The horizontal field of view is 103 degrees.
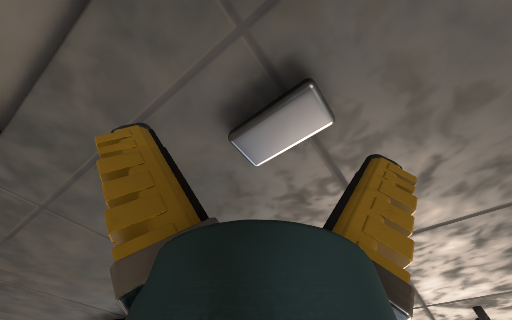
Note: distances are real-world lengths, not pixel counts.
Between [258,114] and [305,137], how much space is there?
0.133 feet

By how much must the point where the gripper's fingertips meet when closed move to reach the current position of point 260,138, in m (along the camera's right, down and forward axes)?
(0.001, -0.017, 0.042)

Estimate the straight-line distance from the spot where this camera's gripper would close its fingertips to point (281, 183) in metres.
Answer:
0.10

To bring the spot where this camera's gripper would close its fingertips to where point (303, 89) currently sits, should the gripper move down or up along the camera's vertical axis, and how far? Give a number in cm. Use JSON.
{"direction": "up", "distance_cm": 4.8}

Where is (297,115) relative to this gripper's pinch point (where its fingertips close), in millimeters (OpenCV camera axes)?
(28, -33, 29)

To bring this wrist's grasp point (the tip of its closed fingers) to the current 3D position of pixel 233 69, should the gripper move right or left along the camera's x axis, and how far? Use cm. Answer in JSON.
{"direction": "left", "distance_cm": 1.8}

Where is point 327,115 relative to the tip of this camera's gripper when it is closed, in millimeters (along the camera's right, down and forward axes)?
(49, -33, 29)

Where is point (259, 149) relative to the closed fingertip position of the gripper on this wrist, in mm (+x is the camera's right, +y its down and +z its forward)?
(0, -9, 49)

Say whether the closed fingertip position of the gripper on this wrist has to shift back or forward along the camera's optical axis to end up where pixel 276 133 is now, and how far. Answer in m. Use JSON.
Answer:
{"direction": "forward", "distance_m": 0.039}

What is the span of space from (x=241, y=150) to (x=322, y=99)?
0.236 feet

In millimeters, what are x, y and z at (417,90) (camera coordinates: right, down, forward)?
(117, -51, 149)

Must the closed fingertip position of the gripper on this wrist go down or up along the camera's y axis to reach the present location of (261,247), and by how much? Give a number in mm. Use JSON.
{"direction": "down", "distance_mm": 17}

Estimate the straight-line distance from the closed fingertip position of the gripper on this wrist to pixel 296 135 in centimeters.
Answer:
5.3

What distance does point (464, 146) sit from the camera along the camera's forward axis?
178 millimetres

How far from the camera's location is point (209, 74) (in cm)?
14.5

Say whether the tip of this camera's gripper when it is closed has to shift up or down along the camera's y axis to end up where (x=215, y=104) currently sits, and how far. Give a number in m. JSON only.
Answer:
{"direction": "up", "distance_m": 0.044}

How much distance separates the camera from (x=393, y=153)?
0.18 metres

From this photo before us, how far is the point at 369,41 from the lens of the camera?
0.428 ft

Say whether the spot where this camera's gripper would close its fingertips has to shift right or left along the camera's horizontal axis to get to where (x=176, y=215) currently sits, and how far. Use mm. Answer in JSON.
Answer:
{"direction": "left", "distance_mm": 27}

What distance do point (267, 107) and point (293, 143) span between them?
35 millimetres
